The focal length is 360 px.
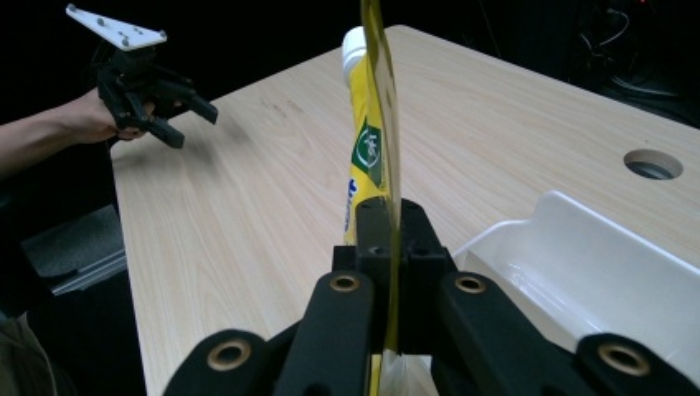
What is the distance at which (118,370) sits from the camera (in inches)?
16.32

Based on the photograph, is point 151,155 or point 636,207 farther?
point 151,155

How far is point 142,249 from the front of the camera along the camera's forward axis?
0.408 m

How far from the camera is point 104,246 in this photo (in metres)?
1.352

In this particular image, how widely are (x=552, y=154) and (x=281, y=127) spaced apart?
0.364 meters

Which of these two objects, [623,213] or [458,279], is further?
[623,213]

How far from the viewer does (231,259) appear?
14.77 inches

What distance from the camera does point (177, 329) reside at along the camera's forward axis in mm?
327

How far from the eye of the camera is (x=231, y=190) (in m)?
0.457

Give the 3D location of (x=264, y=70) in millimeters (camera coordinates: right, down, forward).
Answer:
(-269, -407, 1140)

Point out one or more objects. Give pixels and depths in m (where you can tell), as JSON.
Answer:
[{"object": "pouch", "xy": [368, 155]}, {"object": "tub", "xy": [578, 264], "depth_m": 0.252}]

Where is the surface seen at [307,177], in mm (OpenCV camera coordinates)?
(-52, -25, 449)

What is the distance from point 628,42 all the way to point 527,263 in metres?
1.631

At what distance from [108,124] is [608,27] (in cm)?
168.4

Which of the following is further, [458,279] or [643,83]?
[643,83]

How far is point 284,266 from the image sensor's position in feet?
1.172

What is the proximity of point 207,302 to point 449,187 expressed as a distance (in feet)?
0.905

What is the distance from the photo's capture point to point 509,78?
0.531 meters
